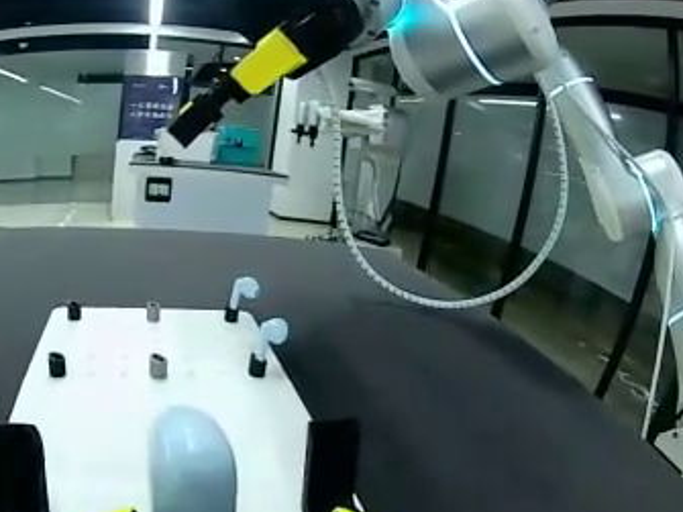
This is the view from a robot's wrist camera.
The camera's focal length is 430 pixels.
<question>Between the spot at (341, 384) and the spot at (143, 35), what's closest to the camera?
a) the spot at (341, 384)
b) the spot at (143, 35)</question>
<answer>a</answer>
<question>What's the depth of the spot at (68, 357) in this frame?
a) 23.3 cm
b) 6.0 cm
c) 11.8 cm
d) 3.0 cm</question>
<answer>a</answer>
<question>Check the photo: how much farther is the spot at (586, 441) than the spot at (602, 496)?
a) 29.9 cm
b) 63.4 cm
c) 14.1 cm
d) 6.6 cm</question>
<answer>d</answer>
